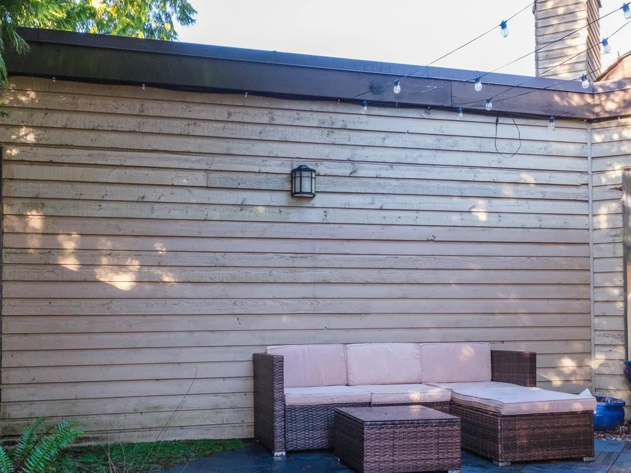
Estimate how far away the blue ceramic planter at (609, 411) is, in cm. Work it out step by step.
Edges: (604, 396), (604, 430)
Physical size ~ 27.5 cm
Apparent size = 430 - 396 = 34 px
Focal length ~ 680 px
Depth = focal length * physical size / apparent size = 680 * 27.5 / 34 = 550.0 cm
